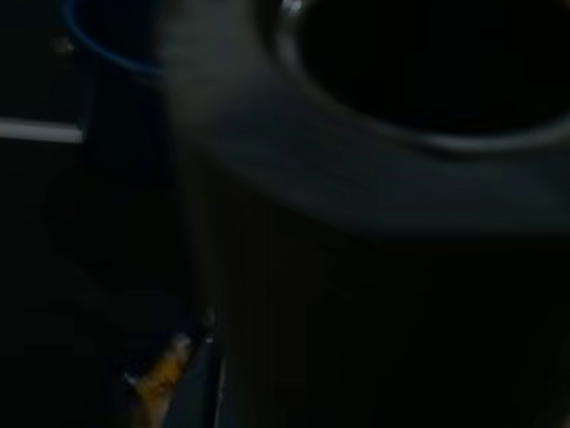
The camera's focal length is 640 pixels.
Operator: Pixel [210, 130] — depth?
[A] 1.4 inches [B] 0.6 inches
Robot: A
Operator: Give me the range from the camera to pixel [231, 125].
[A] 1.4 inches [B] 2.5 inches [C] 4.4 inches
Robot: A
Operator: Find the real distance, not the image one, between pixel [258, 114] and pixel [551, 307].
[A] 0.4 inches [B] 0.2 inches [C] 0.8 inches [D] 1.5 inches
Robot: C
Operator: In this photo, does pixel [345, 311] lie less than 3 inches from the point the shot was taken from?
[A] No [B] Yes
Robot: B
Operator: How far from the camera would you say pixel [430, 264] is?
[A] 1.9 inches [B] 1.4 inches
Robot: B
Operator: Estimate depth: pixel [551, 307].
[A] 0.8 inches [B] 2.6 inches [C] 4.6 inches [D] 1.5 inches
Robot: D
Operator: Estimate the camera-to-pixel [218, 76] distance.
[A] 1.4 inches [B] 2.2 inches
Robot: A
